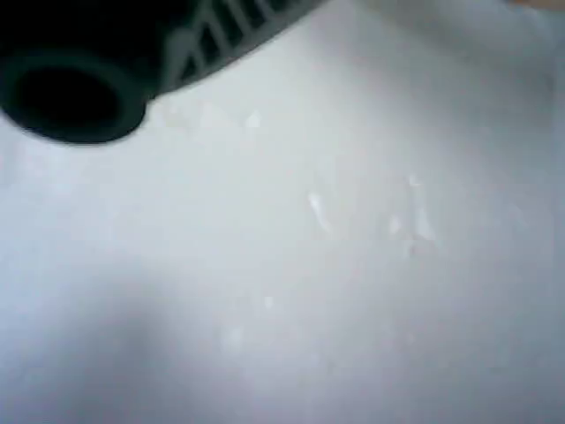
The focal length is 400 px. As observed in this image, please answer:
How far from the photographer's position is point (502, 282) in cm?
20.6

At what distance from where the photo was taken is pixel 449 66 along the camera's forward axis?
166mm

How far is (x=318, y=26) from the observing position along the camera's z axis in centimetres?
16.2

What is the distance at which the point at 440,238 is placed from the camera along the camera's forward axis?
19.7 cm

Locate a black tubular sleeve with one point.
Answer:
[65, 96]

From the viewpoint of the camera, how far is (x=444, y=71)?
0.167 m

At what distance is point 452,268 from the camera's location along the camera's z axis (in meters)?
0.204
